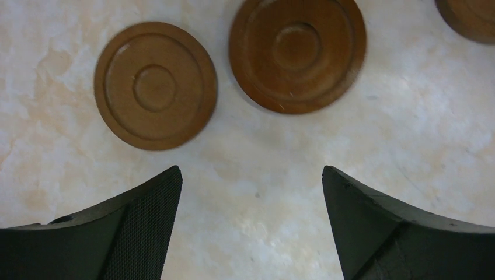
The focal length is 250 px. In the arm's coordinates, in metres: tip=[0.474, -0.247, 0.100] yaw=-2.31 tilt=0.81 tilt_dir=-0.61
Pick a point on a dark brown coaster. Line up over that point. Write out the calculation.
Dark brown coaster: pixel (155, 76)
Spot straight below the gripper: (263, 155)
Error right in the image ≈ -0.093 m
Error up in the image ≈ 0.069 m
Image right, in the arm's axes = (cos(yaw), sin(yaw)) = (cos(-2.31), sin(-2.31)) = (-0.674, -0.739)
Image up, in the arm's axes = (-sin(yaw), cos(yaw)) = (0.739, -0.674)
Move = error right · image right + error up · image up = -0.093 · (-0.674, -0.739) + 0.069 · (0.739, -0.674) = (0.114, 0.022) m
Goal = tip + move = (0.474, -0.247) + (0.114, 0.022) = (0.588, -0.225) m
Distance to move = √(0.114² + 0.022²) = 0.116 m
Lined up before moving (within 0.02 m)? 0.116 ≥ 0.02, so no
